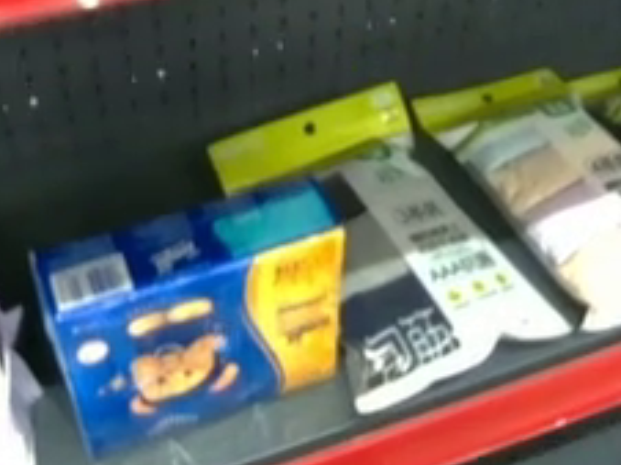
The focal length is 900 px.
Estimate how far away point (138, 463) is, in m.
0.542
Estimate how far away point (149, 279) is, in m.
0.466
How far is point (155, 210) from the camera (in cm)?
69.3
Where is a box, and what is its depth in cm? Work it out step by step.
Pixel: (188, 298)
Opposite edges: (60, 354), (338, 279)
Size in the image = sqrt((338 - 60)**2 + (354 - 279)**2) = 288 px
Real size ~ 15.6 cm
Depth = focal length * real size / size in the image = 900 * 15.6 / 288 = 48.8 cm
